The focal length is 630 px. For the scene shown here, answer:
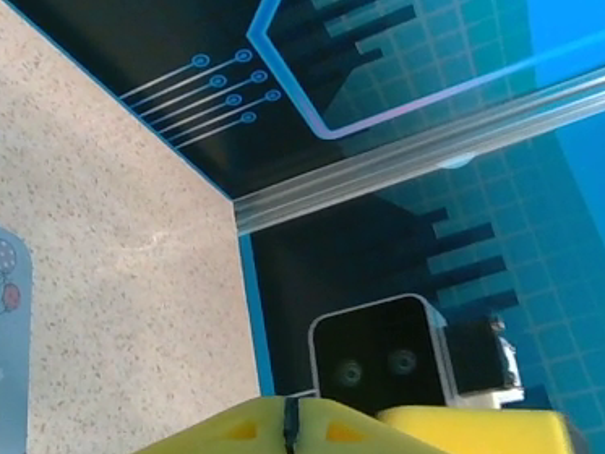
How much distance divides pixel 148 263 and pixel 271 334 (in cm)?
28.4

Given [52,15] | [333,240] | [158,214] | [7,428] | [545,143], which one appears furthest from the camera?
[333,240]

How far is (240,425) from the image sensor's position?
0.267ft

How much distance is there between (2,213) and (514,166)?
0.590m

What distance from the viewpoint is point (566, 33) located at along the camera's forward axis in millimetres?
689

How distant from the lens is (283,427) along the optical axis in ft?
0.265

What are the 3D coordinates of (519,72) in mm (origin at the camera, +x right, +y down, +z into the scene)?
(252, -180, 734)

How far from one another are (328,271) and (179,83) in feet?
1.029

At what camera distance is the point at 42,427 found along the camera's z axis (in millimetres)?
386

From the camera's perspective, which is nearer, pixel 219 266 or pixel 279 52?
pixel 279 52

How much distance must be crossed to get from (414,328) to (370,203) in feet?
2.080

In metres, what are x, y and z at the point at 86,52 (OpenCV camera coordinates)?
(-0.204, -0.165, 0.584)

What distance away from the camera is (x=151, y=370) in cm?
52.2

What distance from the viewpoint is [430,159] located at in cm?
80.3

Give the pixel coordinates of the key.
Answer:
(291, 432)

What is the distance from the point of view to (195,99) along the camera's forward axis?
26.48 inches

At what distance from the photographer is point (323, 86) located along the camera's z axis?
0.695 meters

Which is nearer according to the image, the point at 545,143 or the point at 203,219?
the point at 203,219
